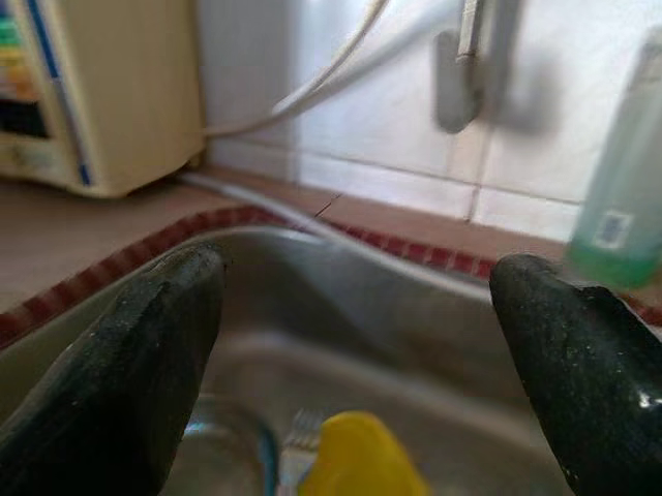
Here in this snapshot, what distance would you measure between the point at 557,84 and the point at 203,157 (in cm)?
38.0

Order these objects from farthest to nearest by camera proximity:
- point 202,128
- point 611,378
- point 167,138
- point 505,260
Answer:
point 202,128, point 167,138, point 505,260, point 611,378

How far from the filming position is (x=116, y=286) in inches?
12.61

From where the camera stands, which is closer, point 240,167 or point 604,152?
point 604,152

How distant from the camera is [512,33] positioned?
323 mm

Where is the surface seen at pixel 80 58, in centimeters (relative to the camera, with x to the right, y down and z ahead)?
(-19.1, -14.0, 31.5)

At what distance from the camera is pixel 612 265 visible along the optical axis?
309mm

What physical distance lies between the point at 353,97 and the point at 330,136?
4.7 centimetres

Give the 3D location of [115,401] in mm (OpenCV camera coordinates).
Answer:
(-29, 22, 56)

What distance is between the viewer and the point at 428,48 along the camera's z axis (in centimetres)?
35.4

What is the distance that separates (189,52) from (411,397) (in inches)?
16.21

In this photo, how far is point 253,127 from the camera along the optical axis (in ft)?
1.51

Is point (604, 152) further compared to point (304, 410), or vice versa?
point (304, 410)

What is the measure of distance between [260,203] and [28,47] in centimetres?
21.8

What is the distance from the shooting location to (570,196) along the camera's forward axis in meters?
0.36

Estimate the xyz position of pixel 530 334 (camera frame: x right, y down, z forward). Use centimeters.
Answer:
(3.9, 1.8, 8.1)

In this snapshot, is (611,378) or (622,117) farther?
(622,117)

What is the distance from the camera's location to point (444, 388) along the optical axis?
1.268ft

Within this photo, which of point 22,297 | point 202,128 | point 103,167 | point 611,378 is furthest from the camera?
point 202,128

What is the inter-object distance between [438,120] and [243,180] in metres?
0.24

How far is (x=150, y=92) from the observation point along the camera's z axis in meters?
0.38

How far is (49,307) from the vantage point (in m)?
0.28

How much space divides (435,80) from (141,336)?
0.29 metres
